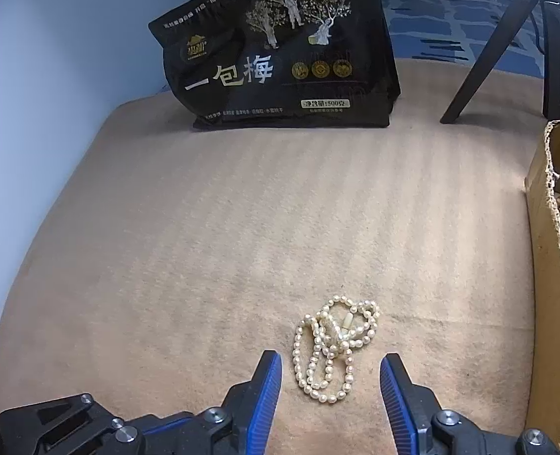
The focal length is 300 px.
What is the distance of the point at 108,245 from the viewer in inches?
11.27

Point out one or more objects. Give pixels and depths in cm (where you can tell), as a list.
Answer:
- cardboard box [545, 242]: 10.9 cm
- black snack bag [284, 51]: 24.7 cm
- coiled pearl necklace [334, 348]
- black tripod [550, 34]

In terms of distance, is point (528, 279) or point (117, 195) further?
point (117, 195)

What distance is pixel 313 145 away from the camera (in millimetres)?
265

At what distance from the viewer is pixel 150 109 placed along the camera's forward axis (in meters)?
0.47

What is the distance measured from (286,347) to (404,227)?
0.11 m

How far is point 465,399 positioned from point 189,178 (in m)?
0.29

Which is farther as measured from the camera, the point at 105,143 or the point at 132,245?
the point at 105,143

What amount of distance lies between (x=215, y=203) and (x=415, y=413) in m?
0.23

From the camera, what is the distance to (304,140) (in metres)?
0.27

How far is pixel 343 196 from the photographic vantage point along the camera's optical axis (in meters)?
0.22

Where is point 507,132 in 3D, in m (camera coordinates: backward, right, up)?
(-0.211, 0.200, 0.098)

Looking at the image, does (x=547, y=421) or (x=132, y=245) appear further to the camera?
(x=132, y=245)

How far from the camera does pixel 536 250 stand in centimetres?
13.1

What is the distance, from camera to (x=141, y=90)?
576mm

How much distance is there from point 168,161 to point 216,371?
0.828ft

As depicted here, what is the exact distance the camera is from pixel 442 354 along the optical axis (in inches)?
5.15

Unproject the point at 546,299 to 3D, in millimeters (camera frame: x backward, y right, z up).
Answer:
(-101, 128, -29)
